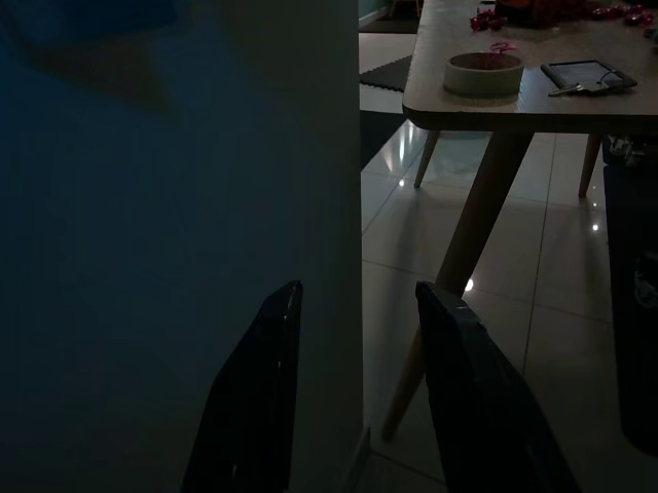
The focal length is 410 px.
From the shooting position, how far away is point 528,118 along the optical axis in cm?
42.8

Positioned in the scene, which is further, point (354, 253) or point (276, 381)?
point (354, 253)

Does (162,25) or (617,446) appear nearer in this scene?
(162,25)

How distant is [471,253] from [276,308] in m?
0.52

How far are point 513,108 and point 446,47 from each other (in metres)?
0.24

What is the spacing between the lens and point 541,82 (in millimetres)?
483

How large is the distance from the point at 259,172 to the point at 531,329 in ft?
3.07

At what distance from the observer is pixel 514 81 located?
44.9cm

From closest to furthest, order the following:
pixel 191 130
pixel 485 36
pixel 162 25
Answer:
pixel 162 25 < pixel 191 130 < pixel 485 36

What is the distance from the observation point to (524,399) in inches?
2.72

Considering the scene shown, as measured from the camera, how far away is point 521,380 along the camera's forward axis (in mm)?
74

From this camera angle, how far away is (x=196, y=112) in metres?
0.22

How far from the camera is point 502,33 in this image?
2.215 ft

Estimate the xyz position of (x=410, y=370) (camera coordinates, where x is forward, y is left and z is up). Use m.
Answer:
(0.747, -0.150, -0.226)

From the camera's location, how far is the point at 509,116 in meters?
0.43

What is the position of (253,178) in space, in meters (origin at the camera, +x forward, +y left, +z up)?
(0.285, 0.053, 0.048)

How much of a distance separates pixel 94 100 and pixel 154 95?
0.03m

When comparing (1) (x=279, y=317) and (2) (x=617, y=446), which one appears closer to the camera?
(1) (x=279, y=317)

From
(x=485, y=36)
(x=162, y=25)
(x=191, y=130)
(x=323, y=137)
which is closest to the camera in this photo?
(x=162, y=25)

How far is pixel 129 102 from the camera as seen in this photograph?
0.603 feet

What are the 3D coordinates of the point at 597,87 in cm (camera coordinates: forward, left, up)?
(45.2, -30.1, 17.8)

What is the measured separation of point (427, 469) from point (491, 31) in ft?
2.70

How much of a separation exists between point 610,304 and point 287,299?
1.21 metres
